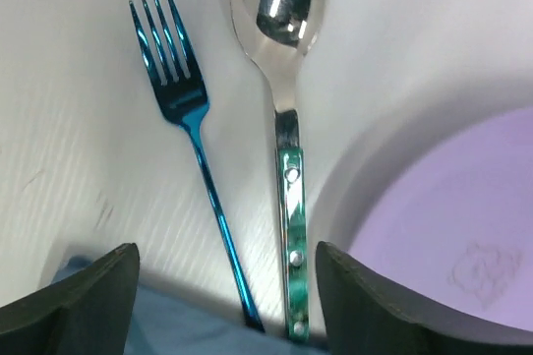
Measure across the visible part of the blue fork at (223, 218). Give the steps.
Real span ≈ 15.9 cm
Edge pixels: (166, 50), (263, 332)
Span in pixels = √((263 − 166)² + (332 − 50)²) = 298 px
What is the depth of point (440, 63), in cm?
18.7
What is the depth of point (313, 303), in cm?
22.1
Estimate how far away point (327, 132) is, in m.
0.191
